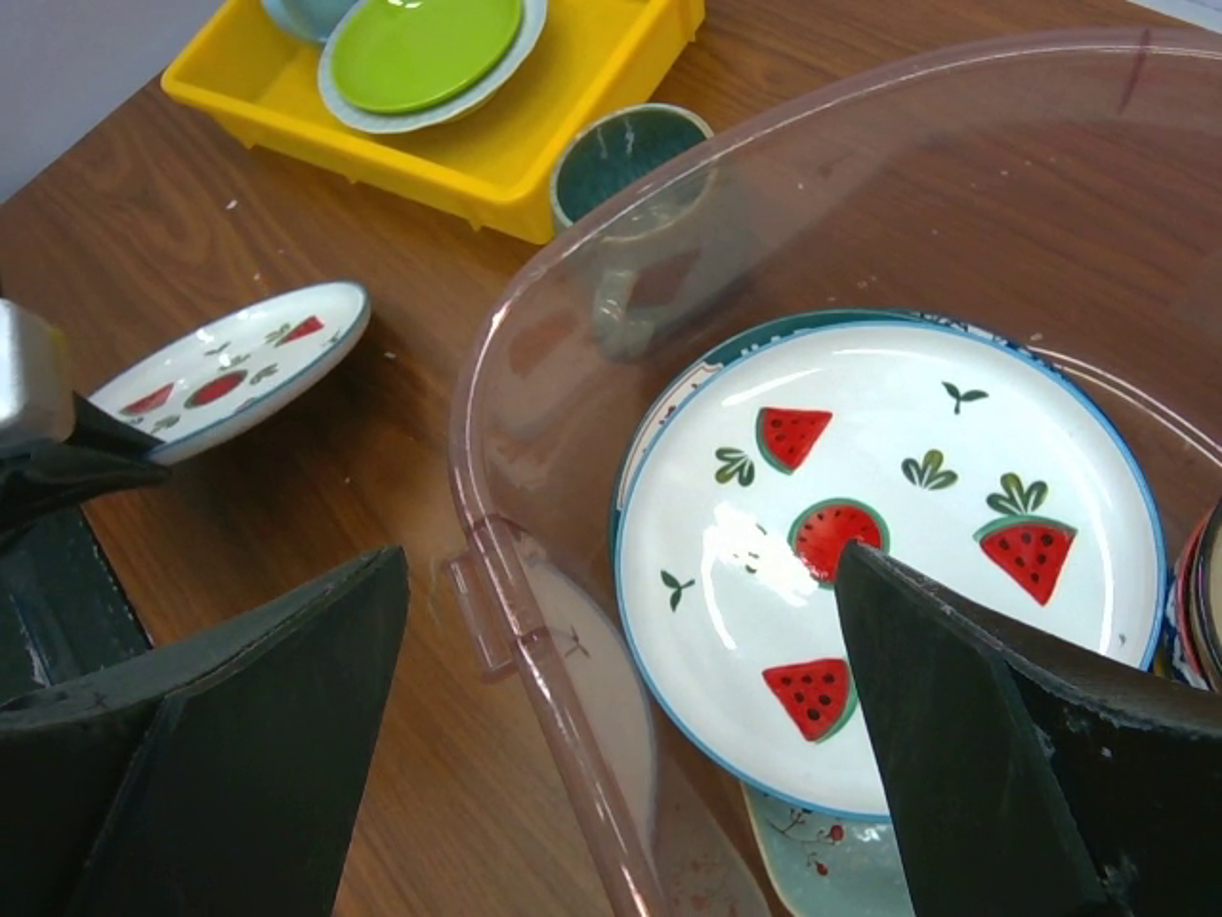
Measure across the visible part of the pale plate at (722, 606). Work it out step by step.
Physical size: about 20.4 cm
Edge pixels: (649, 685), (1100, 416)
Size in pixels = sqrt((1100 - 649)^2 + (685 - 416)^2) = 525 px
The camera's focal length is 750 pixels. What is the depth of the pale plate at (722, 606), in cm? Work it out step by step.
Depth = focal length * physical size / size in pixels = 750 * 20.4 / 525 = 29.1 cm
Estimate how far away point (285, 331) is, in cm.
45.5
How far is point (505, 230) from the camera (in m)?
0.492
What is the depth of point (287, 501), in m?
0.471
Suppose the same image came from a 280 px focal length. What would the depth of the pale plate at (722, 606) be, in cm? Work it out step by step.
Depth = focal length * physical size / size in pixels = 280 * 20.4 / 525 = 10.9 cm
